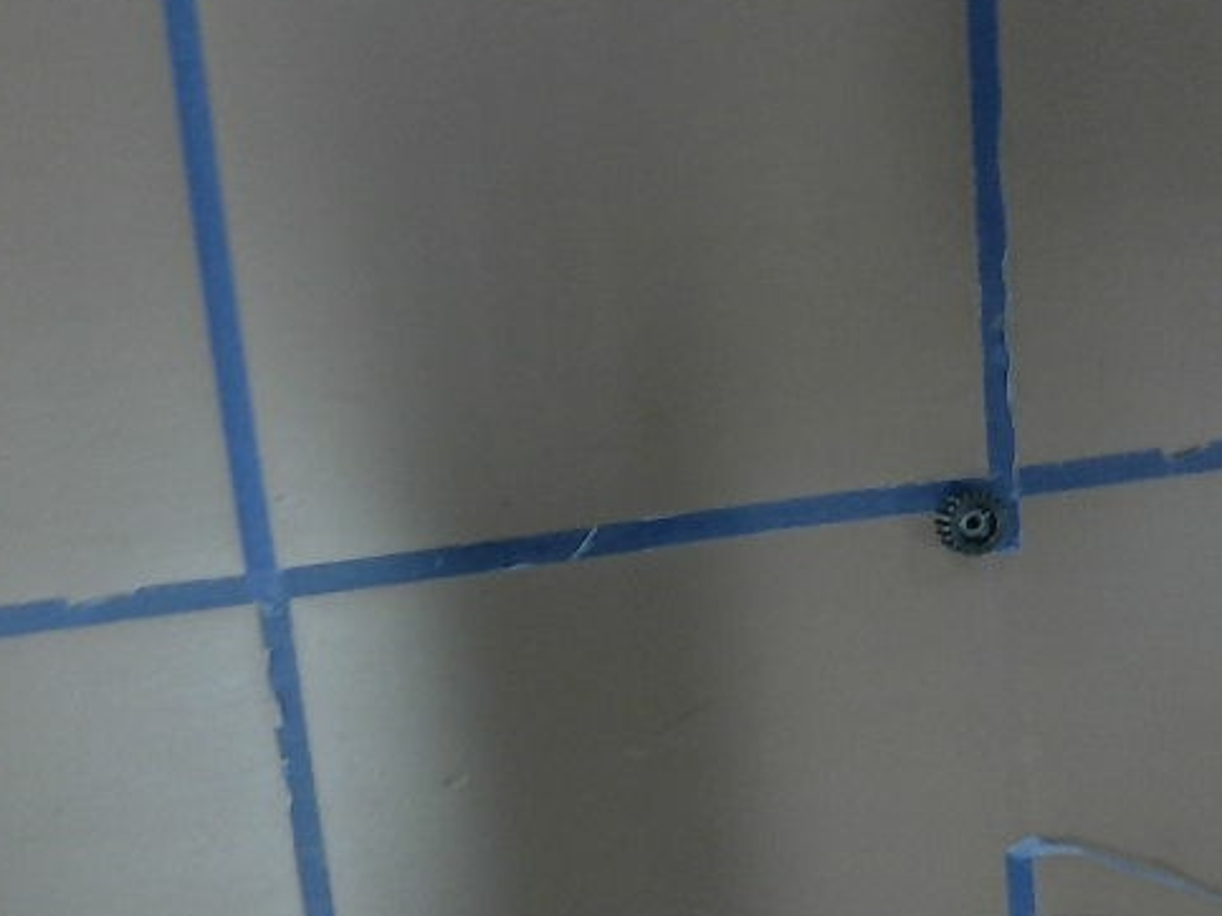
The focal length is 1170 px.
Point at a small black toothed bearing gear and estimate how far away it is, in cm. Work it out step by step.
Pixel: (972, 517)
Edge pixels: (937, 522), (1008, 522)
Apparent size = 1008 - 937 = 71 px
Actual size ≈ 2.3 cm
Distance from the camera = focal length × actual size / apparent size = 1170 × 2.3 / 71 = 37.9 cm
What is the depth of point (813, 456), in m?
0.382
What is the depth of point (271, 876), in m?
0.394
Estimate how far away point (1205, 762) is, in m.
0.407
